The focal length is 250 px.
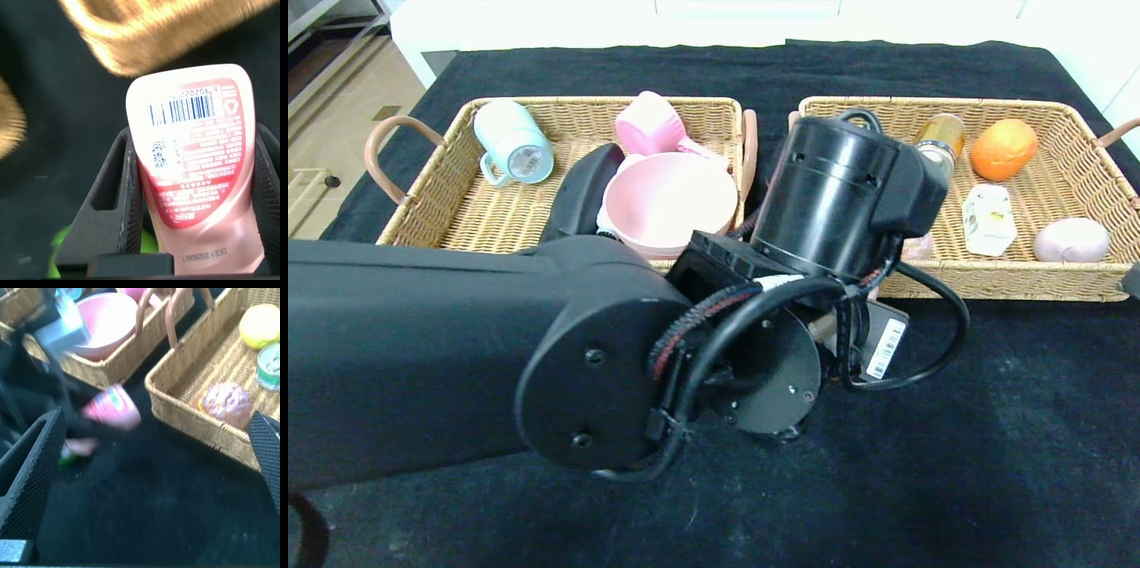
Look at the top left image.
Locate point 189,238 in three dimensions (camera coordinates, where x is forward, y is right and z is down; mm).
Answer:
(101, 20, 40)

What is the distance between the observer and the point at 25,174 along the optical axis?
211 mm

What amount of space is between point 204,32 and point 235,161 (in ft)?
0.474

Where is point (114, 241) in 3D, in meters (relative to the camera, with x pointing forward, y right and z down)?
(0.071, -0.007, 0.028)

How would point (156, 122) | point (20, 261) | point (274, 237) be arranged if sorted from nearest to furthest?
point (274, 237)
point (156, 122)
point (20, 261)

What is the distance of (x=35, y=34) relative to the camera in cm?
21.8

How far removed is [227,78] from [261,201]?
49 mm

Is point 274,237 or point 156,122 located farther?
point 156,122

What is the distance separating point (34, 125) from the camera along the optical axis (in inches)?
8.40

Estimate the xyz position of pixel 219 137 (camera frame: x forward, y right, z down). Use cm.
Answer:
(9.5, 3.1, -0.1)

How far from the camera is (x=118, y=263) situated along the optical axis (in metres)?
0.063

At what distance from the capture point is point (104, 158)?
0.687ft

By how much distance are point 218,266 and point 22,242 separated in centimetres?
16.4

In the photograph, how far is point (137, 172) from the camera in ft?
0.341

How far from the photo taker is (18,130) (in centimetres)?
20.8

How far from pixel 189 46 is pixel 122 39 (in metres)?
0.083

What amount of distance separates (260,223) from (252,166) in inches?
0.89

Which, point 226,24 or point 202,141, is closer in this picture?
point 202,141

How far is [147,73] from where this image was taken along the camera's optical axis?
0.215 m

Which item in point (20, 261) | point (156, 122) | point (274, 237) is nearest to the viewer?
point (274, 237)

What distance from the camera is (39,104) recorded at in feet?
0.703

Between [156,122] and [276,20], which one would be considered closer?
[156,122]
